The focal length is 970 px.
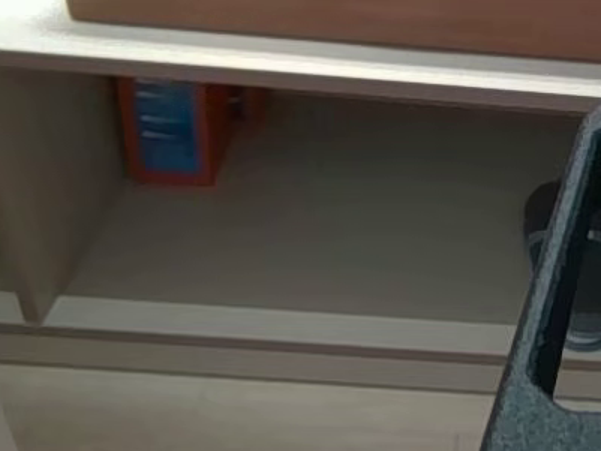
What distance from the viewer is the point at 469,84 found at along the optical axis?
892 millimetres

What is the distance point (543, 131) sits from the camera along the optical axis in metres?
1.371

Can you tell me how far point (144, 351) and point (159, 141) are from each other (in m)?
0.280

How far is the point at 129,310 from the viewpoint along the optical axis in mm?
1227

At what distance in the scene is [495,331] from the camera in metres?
1.141

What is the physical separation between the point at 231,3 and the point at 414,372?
485mm

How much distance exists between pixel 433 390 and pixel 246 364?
22.0 centimetres

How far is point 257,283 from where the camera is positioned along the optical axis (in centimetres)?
124.1

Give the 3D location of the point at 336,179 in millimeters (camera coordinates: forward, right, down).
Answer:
(1350, 53, -63)

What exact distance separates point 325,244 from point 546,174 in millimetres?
315

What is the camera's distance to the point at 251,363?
1.196 m

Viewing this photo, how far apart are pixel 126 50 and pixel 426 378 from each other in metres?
0.505

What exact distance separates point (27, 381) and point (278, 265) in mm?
301

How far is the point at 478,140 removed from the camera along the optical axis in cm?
137.6

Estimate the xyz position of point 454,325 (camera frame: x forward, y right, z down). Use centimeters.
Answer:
(116.5, 18.5, 12.1)

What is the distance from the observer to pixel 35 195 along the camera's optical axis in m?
1.169

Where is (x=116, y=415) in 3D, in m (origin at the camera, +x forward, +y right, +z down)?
(1.172, -0.192, 0.209)

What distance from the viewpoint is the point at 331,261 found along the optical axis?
1251mm
